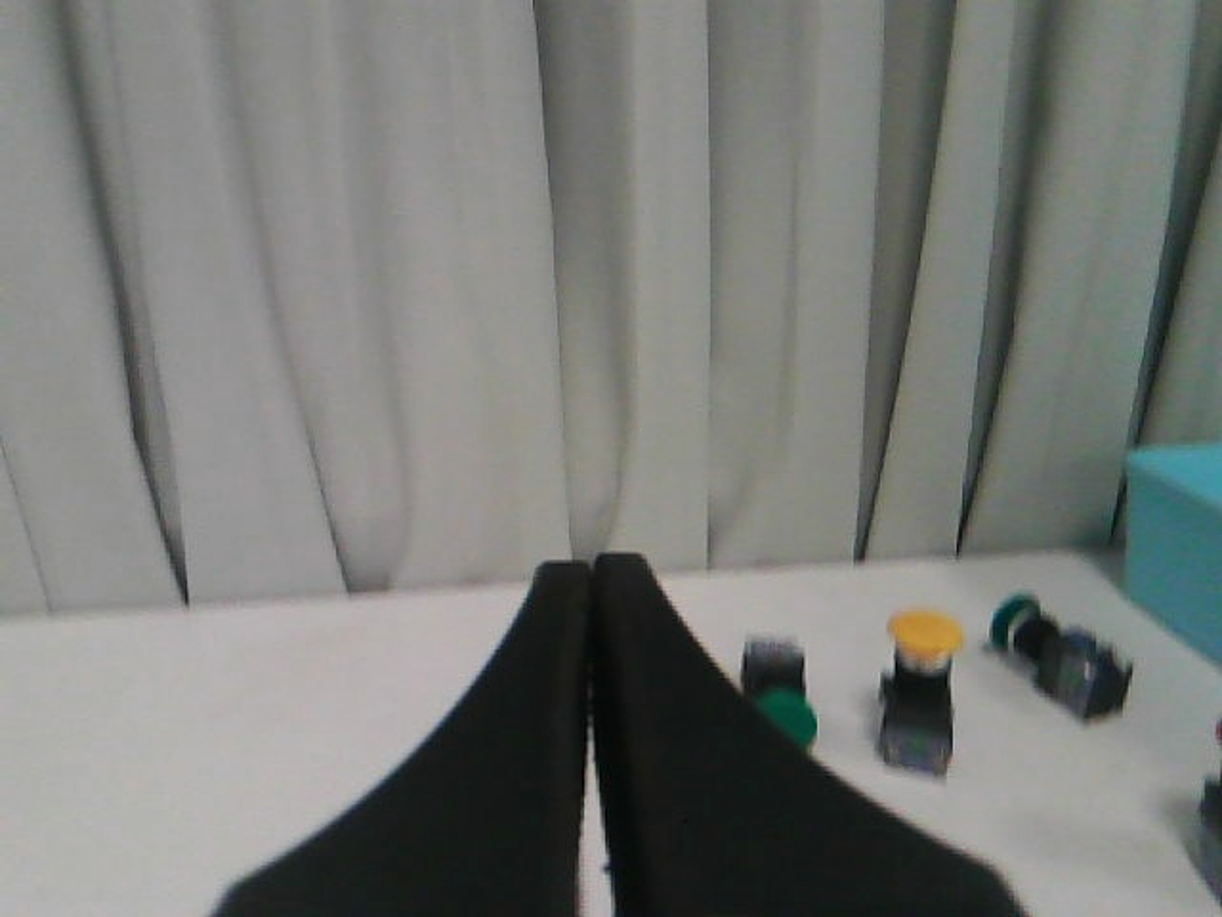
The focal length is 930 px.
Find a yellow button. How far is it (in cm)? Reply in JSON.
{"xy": [927, 635], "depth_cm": 49.5}
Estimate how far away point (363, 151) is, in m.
0.592
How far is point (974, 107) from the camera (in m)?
0.616
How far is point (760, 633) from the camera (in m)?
0.653
